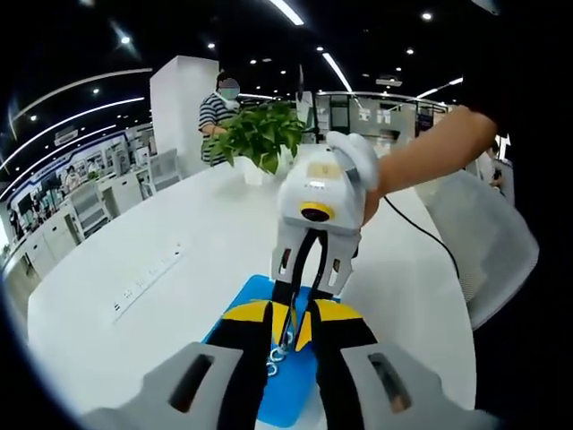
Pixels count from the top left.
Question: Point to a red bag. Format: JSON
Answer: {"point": null}

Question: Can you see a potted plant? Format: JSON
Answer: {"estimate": true}

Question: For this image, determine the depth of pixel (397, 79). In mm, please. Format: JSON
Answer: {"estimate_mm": 3596}

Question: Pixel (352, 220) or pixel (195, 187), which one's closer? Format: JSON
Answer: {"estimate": "pixel (352, 220)"}

